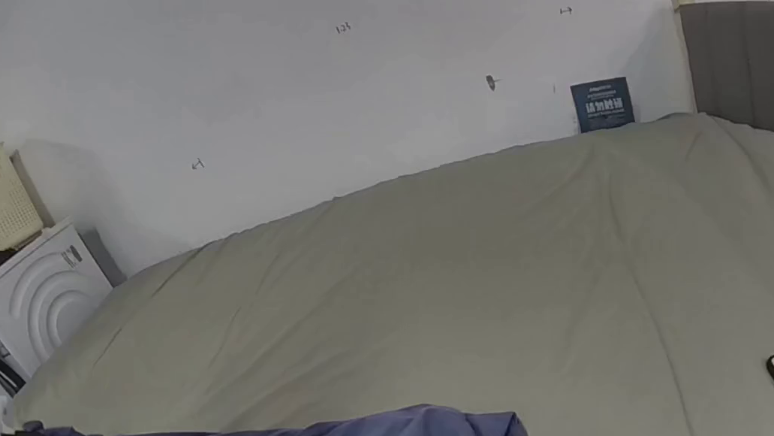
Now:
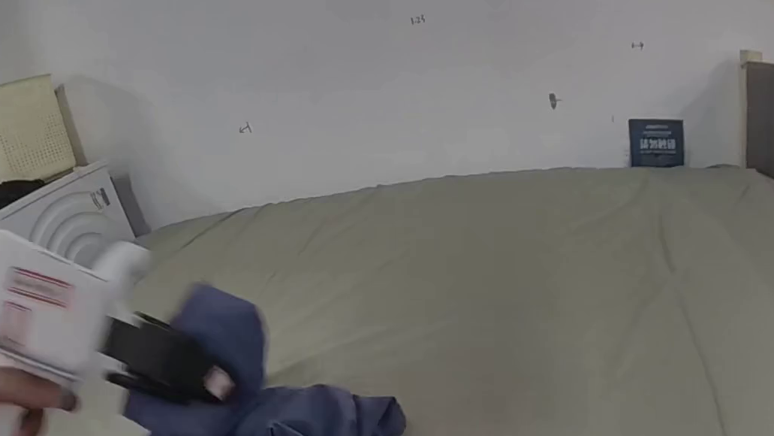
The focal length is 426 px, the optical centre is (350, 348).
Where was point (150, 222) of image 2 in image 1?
[125, 270]
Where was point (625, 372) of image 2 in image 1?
[578, 357]
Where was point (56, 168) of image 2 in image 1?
[25, 233]
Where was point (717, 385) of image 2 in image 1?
[676, 354]
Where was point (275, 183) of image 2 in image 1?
[236, 212]
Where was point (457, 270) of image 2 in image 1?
[409, 277]
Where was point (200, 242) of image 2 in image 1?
[171, 285]
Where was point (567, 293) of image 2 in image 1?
[517, 283]
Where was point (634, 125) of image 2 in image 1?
[577, 90]
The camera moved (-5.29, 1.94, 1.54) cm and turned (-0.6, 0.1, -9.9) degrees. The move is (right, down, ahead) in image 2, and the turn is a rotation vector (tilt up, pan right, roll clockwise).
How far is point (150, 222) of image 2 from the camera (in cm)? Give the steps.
Same point in image 1: (125, 270)
Lens distortion: too large to triangulate
Depth ≈ 167.5 cm
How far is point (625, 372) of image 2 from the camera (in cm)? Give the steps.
Same point in image 1: (578, 357)
Lens distortion: too large to triangulate
Depth ≈ 35.9 cm
